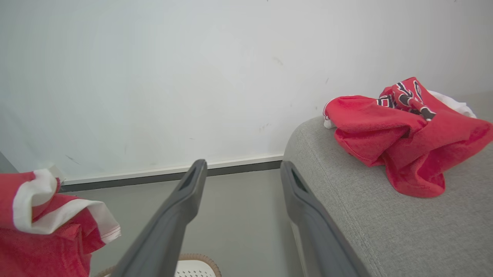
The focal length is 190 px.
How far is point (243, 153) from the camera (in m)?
0.787
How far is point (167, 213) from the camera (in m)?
0.074
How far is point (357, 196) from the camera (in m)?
0.243
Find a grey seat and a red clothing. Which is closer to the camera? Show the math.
Grey seat: at (416, 237), depth ≈ 18.0 cm
Red clothing: at (396, 137), depth ≈ 20.5 cm
Compare the depths: 18.0 < 20.5
Closer to the camera: grey seat
